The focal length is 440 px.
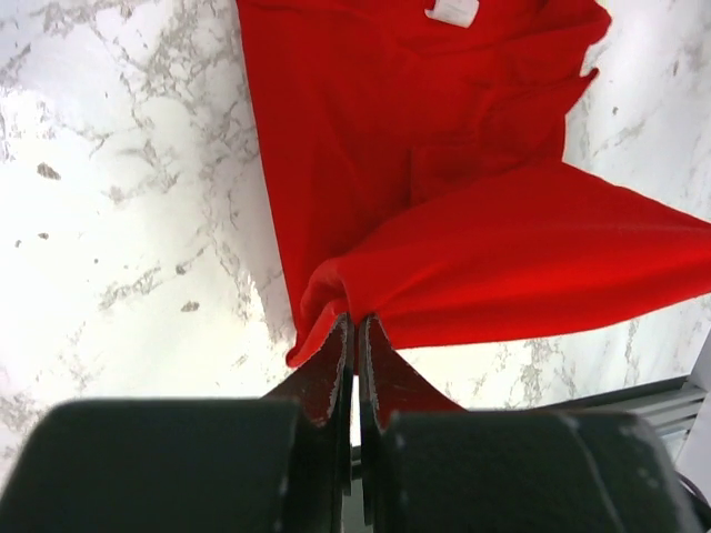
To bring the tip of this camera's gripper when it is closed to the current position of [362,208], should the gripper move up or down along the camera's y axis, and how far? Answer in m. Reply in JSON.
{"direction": "up", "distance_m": 0.058}

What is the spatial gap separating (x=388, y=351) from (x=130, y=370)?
0.228m

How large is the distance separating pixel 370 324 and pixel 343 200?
167 mm

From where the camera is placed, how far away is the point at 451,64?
0.282 meters

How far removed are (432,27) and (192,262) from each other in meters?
0.206

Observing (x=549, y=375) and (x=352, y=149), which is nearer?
(x=352, y=149)

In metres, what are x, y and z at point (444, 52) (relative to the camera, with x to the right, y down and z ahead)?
(0.053, -0.137, 0.276)

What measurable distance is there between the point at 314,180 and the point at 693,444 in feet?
2.545

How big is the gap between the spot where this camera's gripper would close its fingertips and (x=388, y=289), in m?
0.018

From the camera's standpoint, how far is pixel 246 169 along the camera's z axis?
0.848ft

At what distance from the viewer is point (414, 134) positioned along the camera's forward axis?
29.0cm

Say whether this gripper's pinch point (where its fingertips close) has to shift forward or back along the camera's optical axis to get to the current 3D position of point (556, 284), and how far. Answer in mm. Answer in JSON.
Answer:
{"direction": "forward", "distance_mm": 44}

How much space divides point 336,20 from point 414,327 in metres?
0.175

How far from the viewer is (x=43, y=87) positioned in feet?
0.672

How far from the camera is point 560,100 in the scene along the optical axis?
0.321m

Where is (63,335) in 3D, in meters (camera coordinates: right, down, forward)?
(-0.170, 0.039, 0.245)

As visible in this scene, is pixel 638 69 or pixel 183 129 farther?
pixel 638 69

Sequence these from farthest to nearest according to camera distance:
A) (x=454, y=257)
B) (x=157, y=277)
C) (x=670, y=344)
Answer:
(x=670, y=344), (x=157, y=277), (x=454, y=257)

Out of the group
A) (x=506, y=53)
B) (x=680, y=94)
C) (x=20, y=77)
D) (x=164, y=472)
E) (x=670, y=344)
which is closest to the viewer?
(x=164, y=472)

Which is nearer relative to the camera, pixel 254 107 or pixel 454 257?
pixel 454 257

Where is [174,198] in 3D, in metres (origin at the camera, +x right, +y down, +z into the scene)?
(-0.106, -0.040, 0.247)

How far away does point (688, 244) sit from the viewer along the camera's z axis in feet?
0.688

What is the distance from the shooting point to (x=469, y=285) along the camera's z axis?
0.178m

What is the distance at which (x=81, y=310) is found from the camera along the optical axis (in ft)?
0.804

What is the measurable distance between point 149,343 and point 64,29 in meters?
0.173

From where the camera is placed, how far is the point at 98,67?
0.693ft

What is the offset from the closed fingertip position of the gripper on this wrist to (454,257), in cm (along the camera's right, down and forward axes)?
(4.0, -2.3, 2.9)
